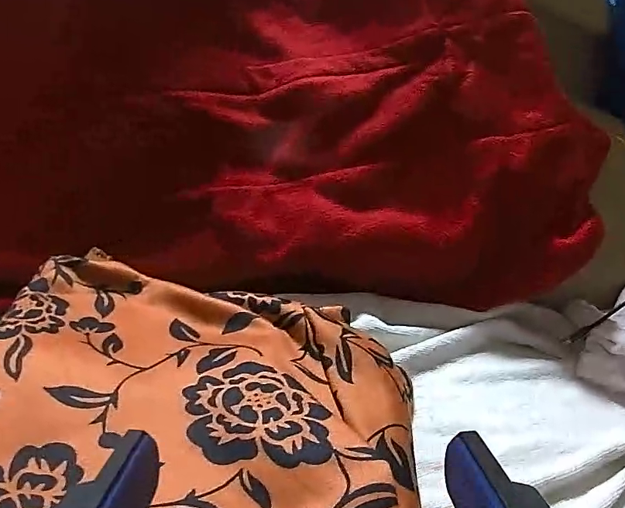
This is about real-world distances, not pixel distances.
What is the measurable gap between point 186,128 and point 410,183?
23.0 centimetres

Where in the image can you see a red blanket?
[165, 93]

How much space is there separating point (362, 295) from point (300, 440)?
219mm

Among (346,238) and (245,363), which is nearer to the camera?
(245,363)

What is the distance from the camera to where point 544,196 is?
0.42 metres

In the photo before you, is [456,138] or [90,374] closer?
[90,374]

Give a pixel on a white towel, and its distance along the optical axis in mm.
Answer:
(584, 434), 315 mm

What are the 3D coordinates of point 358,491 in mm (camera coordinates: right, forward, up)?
(23, 208, -113)

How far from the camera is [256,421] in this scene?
24.0 centimetres

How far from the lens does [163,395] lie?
25.1 centimetres

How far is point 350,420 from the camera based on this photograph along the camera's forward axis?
25.8 cm

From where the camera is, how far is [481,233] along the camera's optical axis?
17.14 inches

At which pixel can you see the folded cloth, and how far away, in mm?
[211,458], 217 mm

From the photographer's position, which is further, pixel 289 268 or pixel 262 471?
pixel 289 268

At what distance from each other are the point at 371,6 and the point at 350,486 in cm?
53.3

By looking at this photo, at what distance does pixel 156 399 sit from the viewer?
246mm

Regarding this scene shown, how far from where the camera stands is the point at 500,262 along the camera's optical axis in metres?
0.43

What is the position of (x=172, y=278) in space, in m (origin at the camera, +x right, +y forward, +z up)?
(-0.128, 0.423, -0.021)

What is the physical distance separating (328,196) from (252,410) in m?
0.26

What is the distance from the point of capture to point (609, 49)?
22.21 inches
